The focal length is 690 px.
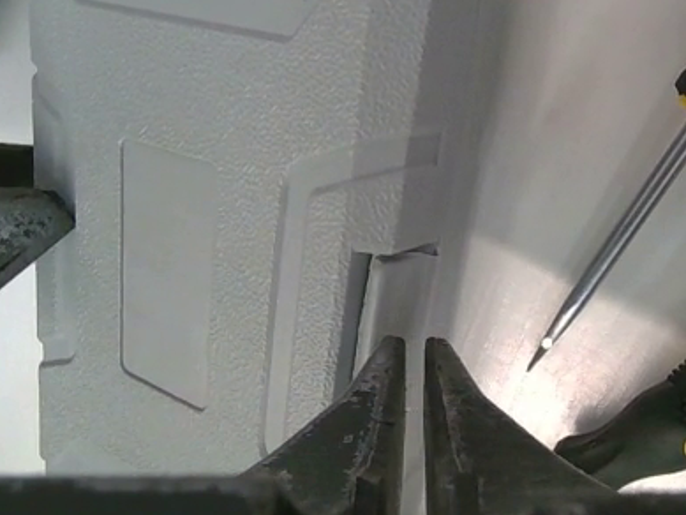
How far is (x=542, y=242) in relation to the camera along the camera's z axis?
16.6cm

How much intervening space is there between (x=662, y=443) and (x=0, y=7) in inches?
10.48

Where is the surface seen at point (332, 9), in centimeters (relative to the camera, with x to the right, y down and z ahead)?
(-0.2, -4.9, 13.7)

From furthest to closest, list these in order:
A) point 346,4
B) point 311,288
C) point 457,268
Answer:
1. point 457,268
2. point 311,288
3. point 346,4

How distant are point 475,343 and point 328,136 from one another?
72 mm

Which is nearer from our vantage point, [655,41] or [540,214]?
[655,41]

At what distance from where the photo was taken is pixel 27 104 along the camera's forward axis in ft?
0.889

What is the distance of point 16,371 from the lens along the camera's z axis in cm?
31.6

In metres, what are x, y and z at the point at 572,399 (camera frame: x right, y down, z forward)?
(0.059, 0.036, 0.170)

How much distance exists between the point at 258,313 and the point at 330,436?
77 mm

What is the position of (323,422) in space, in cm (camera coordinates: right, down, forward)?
(-0.3, 2.3, 9.7)

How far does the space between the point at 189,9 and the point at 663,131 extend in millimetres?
108

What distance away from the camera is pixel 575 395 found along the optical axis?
0.555ft

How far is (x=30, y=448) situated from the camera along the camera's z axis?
0.325 metres

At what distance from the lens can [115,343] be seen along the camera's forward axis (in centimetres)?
19.7

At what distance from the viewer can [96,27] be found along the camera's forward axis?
0.572ft

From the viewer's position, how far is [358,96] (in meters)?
0.139

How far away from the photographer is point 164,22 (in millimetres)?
162

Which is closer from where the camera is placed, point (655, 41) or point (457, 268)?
point (655, 41)

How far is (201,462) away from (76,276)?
63 mm

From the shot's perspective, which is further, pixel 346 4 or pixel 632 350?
pixel 632 350

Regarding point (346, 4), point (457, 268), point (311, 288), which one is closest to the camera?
point (346, 4)

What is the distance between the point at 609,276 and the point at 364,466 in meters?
0.100
